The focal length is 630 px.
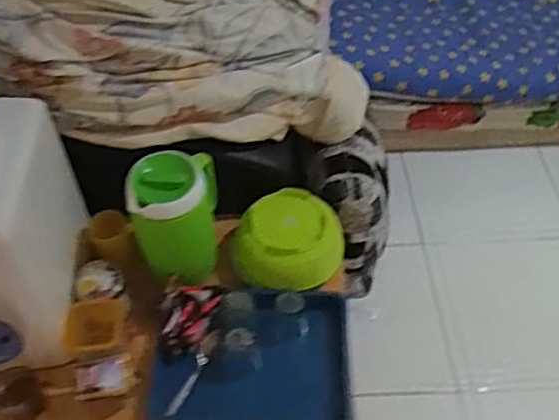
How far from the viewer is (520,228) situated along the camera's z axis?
5.697ft

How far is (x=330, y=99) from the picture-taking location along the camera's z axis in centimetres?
125.5

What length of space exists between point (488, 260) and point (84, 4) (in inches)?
46.70

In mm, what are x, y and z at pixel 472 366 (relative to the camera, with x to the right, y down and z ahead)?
(439, 357, 1517)

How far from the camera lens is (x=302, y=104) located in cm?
124.2

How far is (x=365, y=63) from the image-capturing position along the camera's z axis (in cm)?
164.6

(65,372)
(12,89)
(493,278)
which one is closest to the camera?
(12,89)

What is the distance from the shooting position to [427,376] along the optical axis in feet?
4.92

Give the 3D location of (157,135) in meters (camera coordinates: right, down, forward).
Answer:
(-0.225, -0.137, 1.137)

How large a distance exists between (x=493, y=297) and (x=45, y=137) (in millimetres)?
1142

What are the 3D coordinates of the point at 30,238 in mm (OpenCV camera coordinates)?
(-396, 45, 980)

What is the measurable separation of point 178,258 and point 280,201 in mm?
288

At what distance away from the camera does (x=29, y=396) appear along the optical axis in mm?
1136

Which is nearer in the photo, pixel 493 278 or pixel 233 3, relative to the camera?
pixel 233 3

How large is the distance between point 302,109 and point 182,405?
0.60 metres

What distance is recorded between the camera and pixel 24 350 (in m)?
1.11

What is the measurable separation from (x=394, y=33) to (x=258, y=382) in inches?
40.76

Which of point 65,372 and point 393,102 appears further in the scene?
point 393,102

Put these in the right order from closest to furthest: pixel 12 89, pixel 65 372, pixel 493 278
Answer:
pixel 12 89
pixel 65 372
pixel 493 278

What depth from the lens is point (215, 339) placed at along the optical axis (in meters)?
1.19

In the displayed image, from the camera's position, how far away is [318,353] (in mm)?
1145

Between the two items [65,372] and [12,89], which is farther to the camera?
[65,372]

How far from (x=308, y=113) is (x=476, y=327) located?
69.6 centimetres
